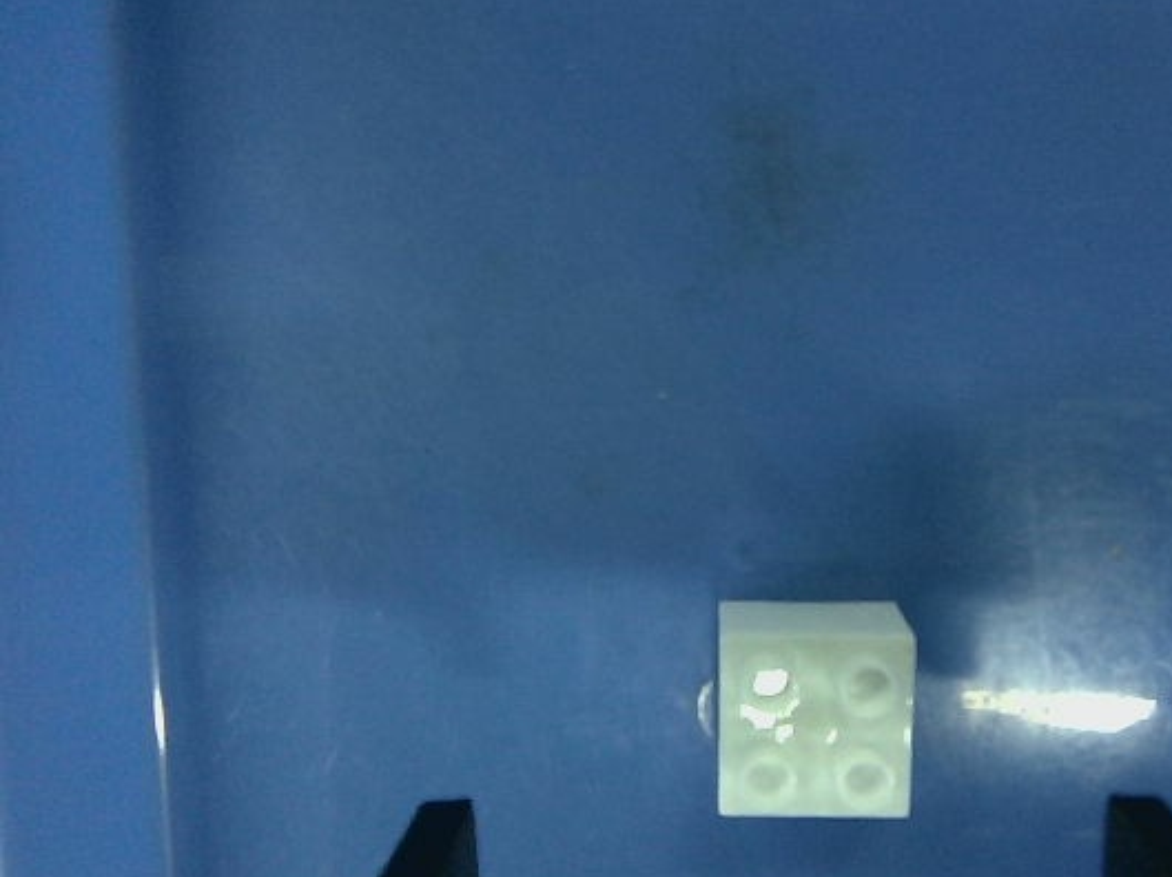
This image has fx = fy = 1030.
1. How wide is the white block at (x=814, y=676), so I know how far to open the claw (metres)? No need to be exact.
Close to 0.03 metres.
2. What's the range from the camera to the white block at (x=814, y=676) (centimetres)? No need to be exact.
Its depth is about 18 centimetres.
